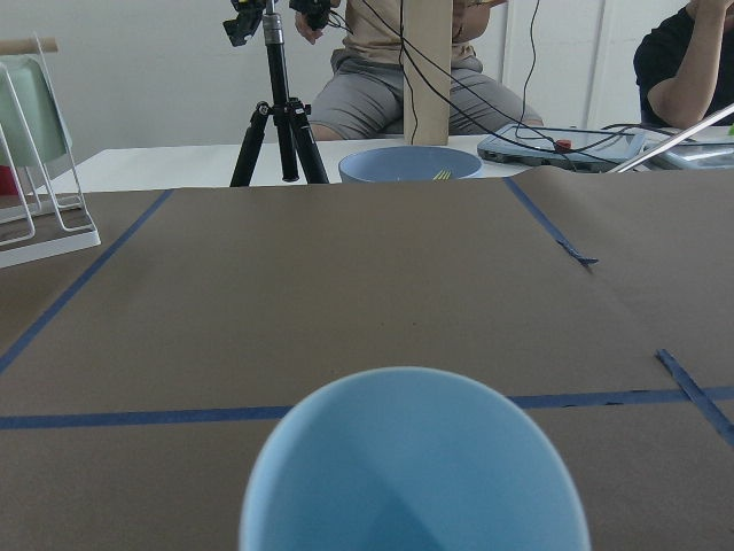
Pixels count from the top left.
- depth gap the point at column 681, row 107 vs the point at column 650, row 509: 1096 mm
- the point at column 674, row 338 camera distance: 336 mm
- the point at column 587, row 269 observed depth: 424 mm
- the point at column 295, row 357 range from camera: 331 mm
